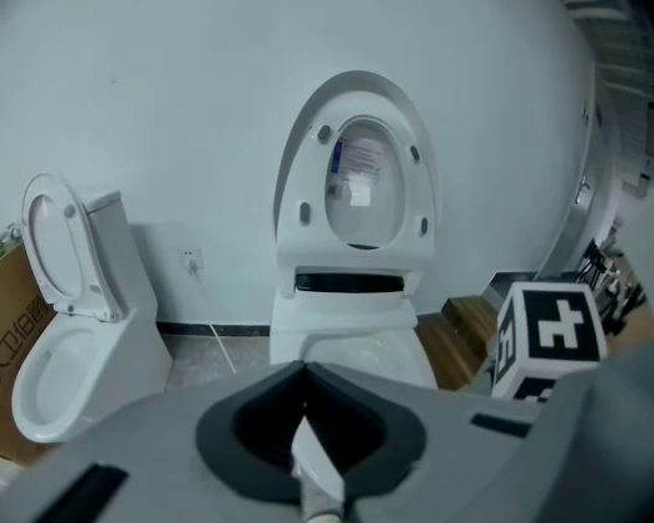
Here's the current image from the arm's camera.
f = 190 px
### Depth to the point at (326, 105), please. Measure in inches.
The camera is 14.6 in from the point at (326, 105).

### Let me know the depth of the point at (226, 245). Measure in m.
The camera is 0.574 m from the point at (226, 245).

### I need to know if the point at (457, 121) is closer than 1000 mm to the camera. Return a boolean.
true

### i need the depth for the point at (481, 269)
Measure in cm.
Estimated at 97.3 cm.

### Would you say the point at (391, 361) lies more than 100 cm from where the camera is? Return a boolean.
false

